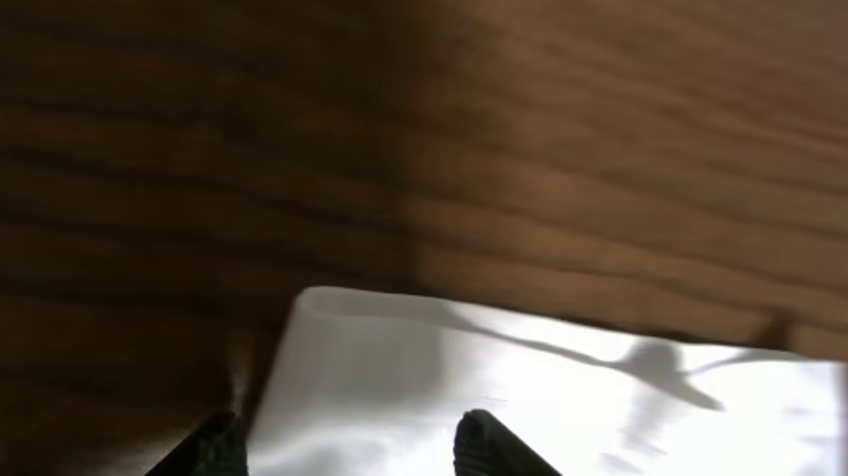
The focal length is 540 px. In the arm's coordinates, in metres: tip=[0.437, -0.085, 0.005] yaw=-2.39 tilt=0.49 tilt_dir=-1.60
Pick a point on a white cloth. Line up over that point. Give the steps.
White cloth: pixel (692, 432)
Where the gripper would land: (323, 408)
Error right in the image ≈ 0.104 m
Error up in the image ≈ -0.021 m
Image right, in the arm's axes = (cos(yaw), sin(yaw)) = (cos(-2.39), sin(-2.39)) = (-0.731, -0.683)
Image up, in the arm's axes = (-sin(yaw), cos(yaw)) = (0.683, -0.731)
Move = error right × image right + error up × image up = 0.104 × (-0.731, -0.683) + (-0.021) × (0.683, -0.731) = (-0.090, -0.056) m
Goal = tip + move = (0.437, -0.085) + (-0.090, -0.056) = (0.347, -0.141) m
Length of the move = √((-0.090)² + (-0.056)²) = 0.106 m
Already lined up (within 0.02 m)? 0.106 ≥ 0.02, so no
